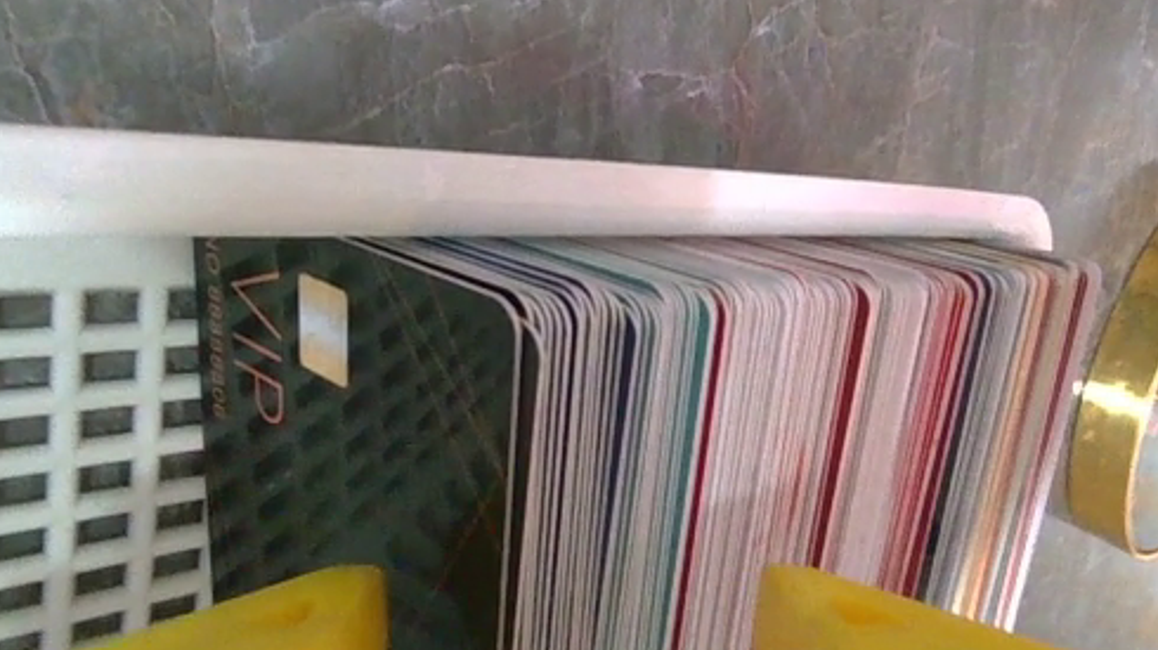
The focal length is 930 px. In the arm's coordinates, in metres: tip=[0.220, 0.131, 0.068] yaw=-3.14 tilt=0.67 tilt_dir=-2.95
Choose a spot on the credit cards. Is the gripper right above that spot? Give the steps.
Credit cards: at (755, 483)
Where the gripper would land: (575, 609)
Error right in the picture ≈ 0.027 m
Error up in the picture ≈ 0.004 m
Picture right, in the arm's axes = (cos(yaw), sin(yaw)) = (cos(-3.14), sin(-3.14)) = (-1.000, -0.002)
Picture up, in the arm's axes = (-sin(yaw), cos(yaw)) = (0.002, -1.000)
Move = error right * picture right + error up * picture up = 0.027 * (-1.000, -0.002) + 0.004 * (0.002, -1.000) = (-0.027, -0.004) m
Goal = tip + move = (0.220, 0.131) + (-0.027, -0.004) = (0.193, 0.127) m
Distance to move = sqrt((-0.027)^2 + (-0.004)^2) = 0.027 m
Lined up (within 0.02 m)? 0.027 >= 0.02, so no
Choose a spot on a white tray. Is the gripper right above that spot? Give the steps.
White tray: at (20, 410)
Where the gripper would land: (575, 609)
Error right in the picture ≈ -0.039 m
Error up in the picture ≈ 0.012 m
Picture right, in the arm's axes = (cos(yaw), sin(yaw)) = (cos(-3.14), sin(-3.14)) = (-1.000, -0.002)
Picture up, in the arm's axes = (-sin(yaw), cos(yaw)) = (0.002, -1.000)
Move = error right * picture right + error up * picture up = -0.039 * (-1.000, -0.002) + 0.012 * (0.002, -1.000) = (0.039, -0.012) m
Goal = tip + move = (0.220, 0.131) + (0.039, -0.012) = (0.259, 0.119) m
Distance to move = sqrt(0.039^2 + (-0.012)^2) = 0.041 m
Lined up (within 0.02 m)? 0.041 >= 0.02, so no
